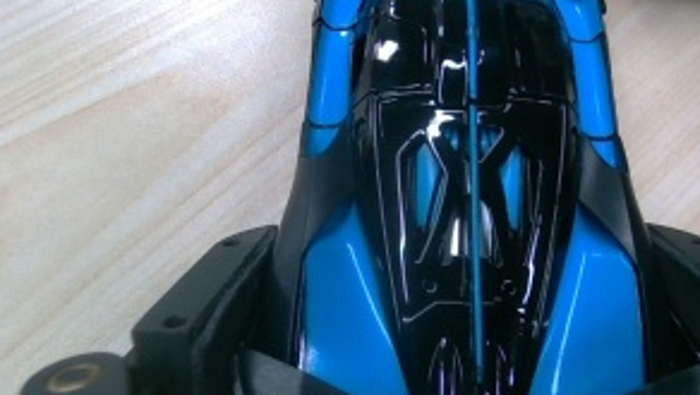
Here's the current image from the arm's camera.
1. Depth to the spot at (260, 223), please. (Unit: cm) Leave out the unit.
11.9
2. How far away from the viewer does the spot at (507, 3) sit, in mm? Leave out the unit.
90
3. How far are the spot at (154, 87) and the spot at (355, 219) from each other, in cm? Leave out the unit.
8.3
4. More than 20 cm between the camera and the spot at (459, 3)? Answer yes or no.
no
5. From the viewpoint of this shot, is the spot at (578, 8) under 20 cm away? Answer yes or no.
yes
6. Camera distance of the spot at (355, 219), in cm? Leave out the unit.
8.1
